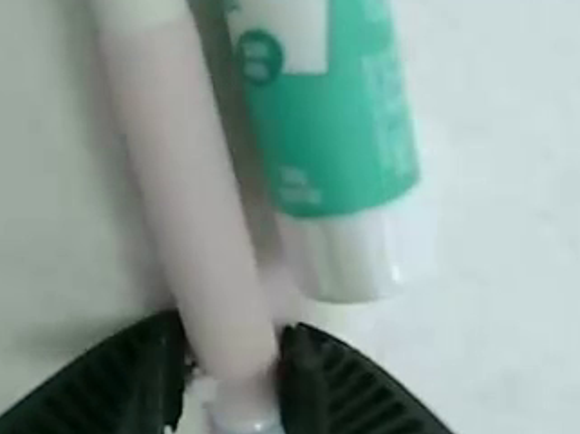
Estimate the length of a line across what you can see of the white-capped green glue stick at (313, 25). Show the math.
True size: about 2.3 cm
Edges: (233, 43), (389, 9)
Size in pixels = sqrt((389 - 233)^2 + (43 - 9)^2) = 160 px
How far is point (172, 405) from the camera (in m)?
0.123
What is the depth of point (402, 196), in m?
0.126
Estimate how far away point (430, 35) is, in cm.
13.4
